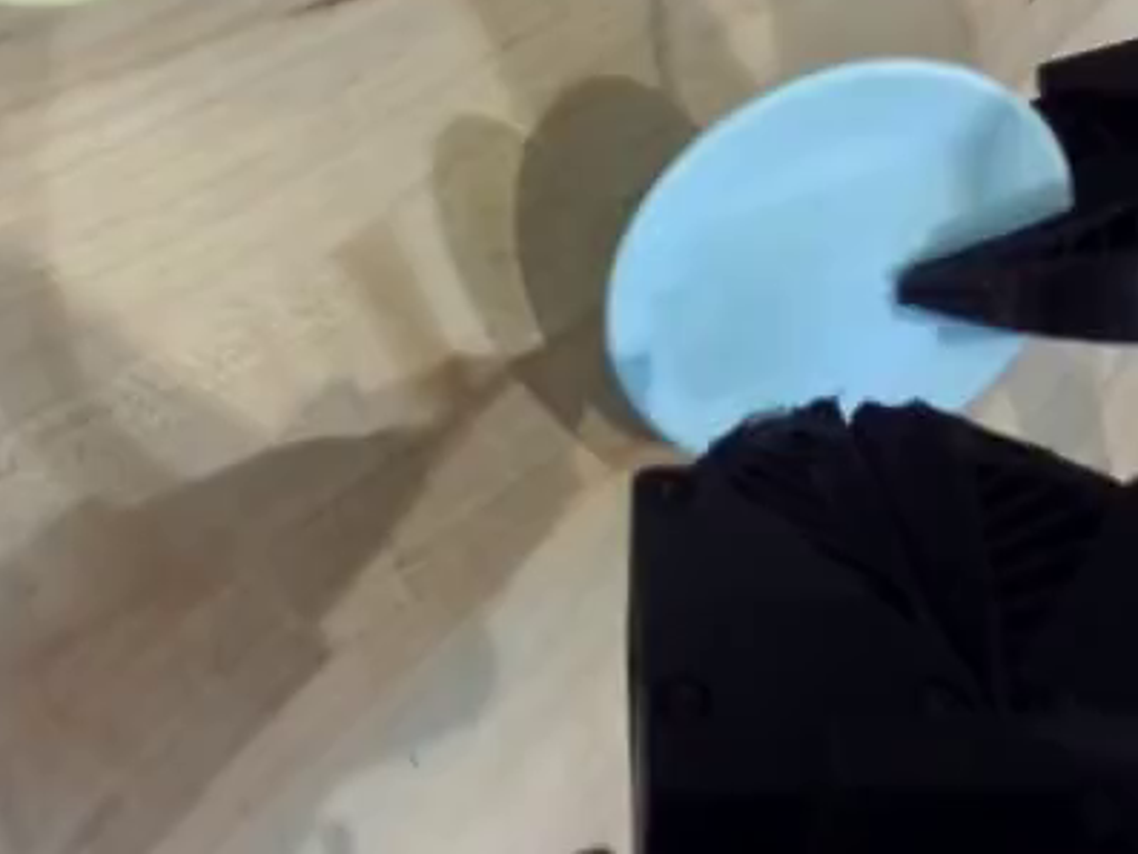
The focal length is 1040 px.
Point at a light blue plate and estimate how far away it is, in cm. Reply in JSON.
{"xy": [887, 161], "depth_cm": 22.7}
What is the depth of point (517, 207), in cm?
25.4
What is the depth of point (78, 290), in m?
0.179
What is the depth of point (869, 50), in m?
0.380
